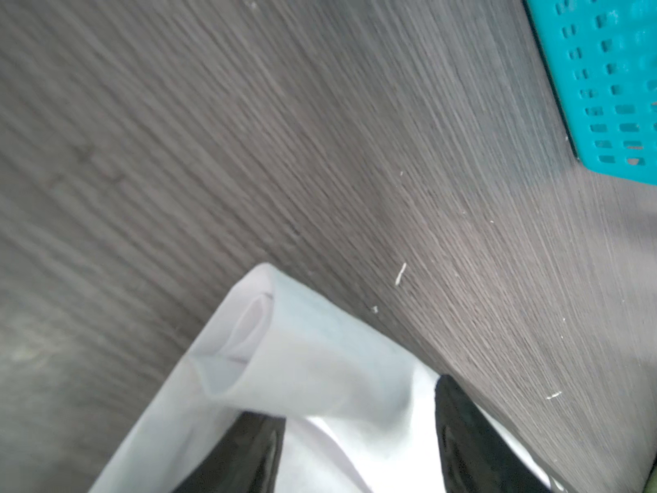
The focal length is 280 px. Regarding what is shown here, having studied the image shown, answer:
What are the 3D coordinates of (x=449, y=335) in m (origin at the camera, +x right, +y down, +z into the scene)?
(0.062, 0.042, 0.136)

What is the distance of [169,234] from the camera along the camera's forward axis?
0.268ft

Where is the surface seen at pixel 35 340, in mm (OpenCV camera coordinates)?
(-70, 21, 74)

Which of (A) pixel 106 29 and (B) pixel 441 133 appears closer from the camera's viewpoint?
(A) pixel 106 29

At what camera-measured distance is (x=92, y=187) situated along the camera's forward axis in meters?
0.073

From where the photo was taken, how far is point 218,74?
0.263 feet

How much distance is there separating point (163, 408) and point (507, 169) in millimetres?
173

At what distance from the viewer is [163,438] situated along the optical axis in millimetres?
87

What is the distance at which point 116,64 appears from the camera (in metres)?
0.071

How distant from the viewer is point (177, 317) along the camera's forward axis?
0.281ft

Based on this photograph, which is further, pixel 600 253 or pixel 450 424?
pixel 600 253

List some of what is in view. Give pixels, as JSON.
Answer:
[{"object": "teal mesh basket", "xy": [644, 85]}]

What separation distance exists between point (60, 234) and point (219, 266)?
3.6 cm

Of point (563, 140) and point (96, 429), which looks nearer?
point (96, 429)

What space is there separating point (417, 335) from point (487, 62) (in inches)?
4.90

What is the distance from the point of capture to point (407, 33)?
10.2 cm

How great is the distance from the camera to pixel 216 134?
82 millimetres

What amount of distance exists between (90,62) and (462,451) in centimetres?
12.8
